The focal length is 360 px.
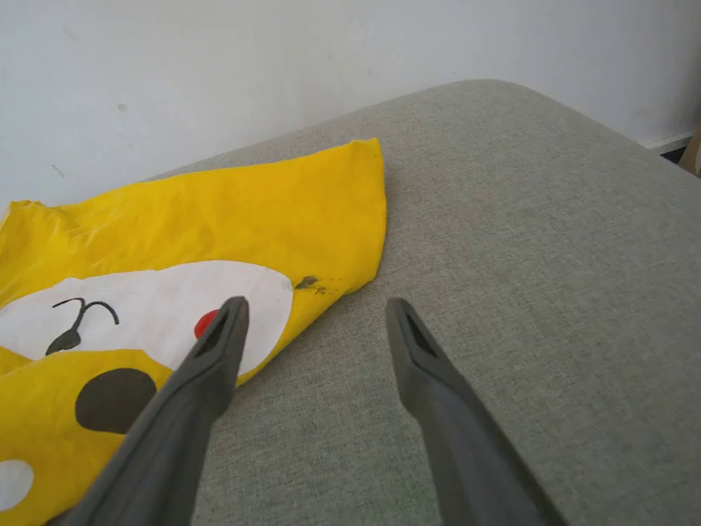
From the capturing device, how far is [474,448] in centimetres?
6.8

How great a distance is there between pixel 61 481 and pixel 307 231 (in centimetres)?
16.5

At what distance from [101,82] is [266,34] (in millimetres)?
204

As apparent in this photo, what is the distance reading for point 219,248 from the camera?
0.225 m

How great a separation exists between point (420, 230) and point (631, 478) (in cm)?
14.8

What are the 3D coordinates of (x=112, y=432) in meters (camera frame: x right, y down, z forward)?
(-0.095, 0.068, 0.134)

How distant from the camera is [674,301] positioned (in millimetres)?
181

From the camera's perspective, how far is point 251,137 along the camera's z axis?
0.495 metres

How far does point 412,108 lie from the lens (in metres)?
0.368

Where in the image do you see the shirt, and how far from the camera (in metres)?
(217,212), 0.249 metres

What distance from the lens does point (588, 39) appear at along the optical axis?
0.533 metres

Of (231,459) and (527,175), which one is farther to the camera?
(527,175)

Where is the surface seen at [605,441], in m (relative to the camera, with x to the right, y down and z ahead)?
(0.098, 0.069, 0.144)

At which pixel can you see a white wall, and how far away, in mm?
(144, 73), 403 mm

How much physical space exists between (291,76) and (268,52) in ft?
0.130

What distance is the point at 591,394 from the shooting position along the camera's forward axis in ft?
0.511

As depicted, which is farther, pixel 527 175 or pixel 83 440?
pixel 527 175

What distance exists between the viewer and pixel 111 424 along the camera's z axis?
0.441ft

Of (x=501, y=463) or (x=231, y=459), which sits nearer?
(x=501, y=463)
